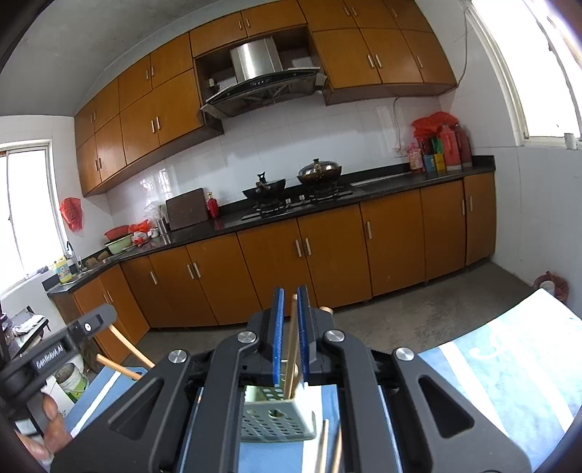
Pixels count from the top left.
- Which one's further back, pixel (461, 339) or pixel (244, 285)? Reply in plain English.
- Pixel (244, 285) is further.
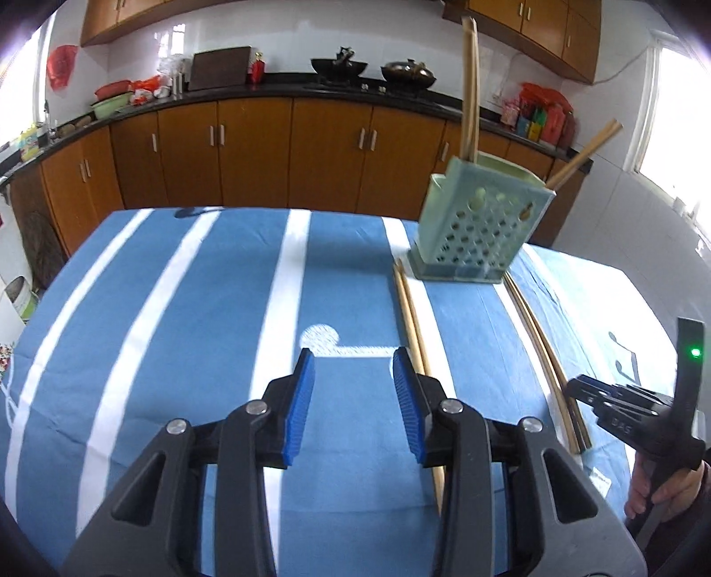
- Which one's further back, pixel (216, 244) or pixel (372, 372)? Reply in plain English.
- Pixel (216, 244) is further.
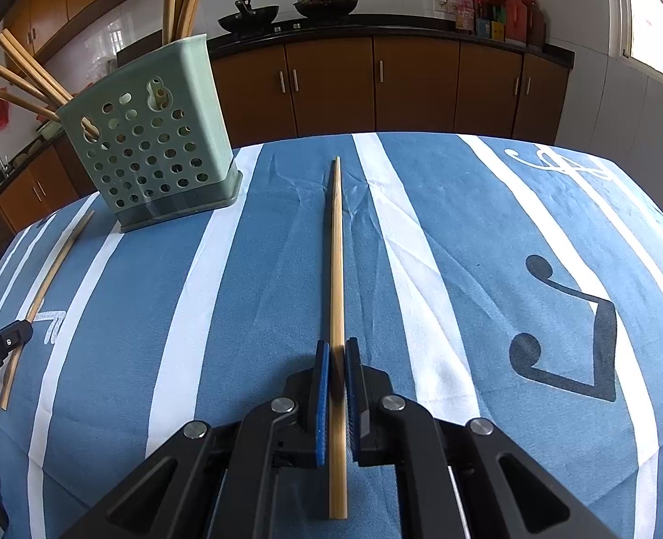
- Which one's further back, pixel (418, 202) or pixel (375, 154)? Reply in plain English.
- Pixel (375, 154) is further.
